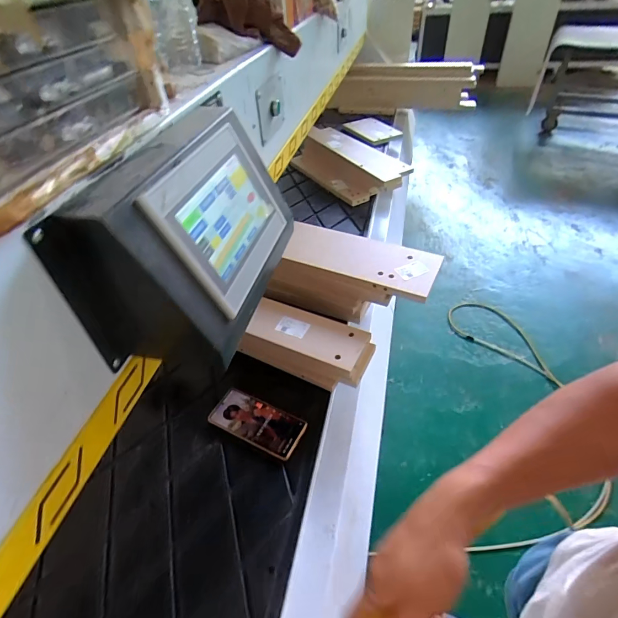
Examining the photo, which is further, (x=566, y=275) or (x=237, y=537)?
(x=566, y=275)

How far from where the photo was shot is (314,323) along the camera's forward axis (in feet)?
2.48

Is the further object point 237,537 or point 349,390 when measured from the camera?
point 349,390

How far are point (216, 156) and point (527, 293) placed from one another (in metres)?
2.15

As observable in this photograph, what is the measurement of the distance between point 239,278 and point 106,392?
186 mm

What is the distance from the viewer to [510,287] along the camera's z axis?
2.18 meters

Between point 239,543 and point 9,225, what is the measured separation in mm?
504

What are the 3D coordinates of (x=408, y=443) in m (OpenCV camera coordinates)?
(0.396, 0.534, 1.535)

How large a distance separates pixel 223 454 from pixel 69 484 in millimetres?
298

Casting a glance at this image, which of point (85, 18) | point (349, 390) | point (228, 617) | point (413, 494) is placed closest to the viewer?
point (85, 18)

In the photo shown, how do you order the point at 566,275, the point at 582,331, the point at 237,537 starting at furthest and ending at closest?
the point at 566,275 > the point at 582,331 > the point at 237,537

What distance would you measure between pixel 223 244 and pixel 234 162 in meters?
0.11

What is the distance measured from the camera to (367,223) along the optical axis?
1.17m

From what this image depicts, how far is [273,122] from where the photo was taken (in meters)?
0.78

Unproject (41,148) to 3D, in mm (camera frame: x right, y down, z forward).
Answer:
(-227, -136, 327)

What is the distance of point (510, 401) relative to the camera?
1.66 m

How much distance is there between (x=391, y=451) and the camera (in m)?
1.50

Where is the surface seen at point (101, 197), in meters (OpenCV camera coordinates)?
(-0.179, -0.096, 0.332)

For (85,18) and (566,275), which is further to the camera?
(566,275)

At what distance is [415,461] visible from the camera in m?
1.49

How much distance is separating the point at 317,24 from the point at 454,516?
1178 mm

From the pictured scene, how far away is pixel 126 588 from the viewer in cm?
50.9

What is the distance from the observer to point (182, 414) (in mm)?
700
